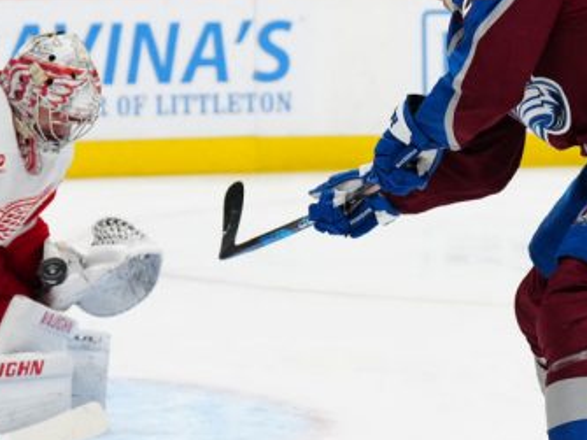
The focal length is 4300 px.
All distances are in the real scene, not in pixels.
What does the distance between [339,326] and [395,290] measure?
1.20 m

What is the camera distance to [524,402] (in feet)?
28.7

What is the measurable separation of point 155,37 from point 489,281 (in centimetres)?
595

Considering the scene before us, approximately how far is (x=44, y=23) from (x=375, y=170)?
11277mm

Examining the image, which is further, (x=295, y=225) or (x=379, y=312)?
(x=379, y=312)

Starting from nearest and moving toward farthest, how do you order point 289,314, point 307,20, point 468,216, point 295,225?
point 295,225 → point 289,314 → point 468,216 → point 307,20

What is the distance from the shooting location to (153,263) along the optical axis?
8.24 metres

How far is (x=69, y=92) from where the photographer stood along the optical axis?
24.6 feet

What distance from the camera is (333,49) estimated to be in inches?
725

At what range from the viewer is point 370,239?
45.9 ft

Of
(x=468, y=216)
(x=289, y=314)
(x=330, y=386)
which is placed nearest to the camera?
(x=330, y=386)

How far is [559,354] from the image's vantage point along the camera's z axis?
5.91 metres

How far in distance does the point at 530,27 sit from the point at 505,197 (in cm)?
1032

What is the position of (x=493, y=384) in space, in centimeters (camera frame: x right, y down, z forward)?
(42, 35, 914)

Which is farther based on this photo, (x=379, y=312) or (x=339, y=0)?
(x=339, y=0)

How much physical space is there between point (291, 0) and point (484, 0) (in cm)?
1237

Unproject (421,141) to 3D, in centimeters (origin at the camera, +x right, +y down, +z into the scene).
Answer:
(19, -11, 626)

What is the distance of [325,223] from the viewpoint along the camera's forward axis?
6.79m

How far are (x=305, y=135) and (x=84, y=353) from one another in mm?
10331

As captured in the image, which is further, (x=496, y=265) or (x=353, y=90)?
(x=353, y=90)

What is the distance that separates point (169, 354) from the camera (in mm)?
9995

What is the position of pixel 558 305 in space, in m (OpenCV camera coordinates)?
(0.37, 0.12, 5.96)

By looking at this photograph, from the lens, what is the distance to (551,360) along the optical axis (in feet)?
19.5
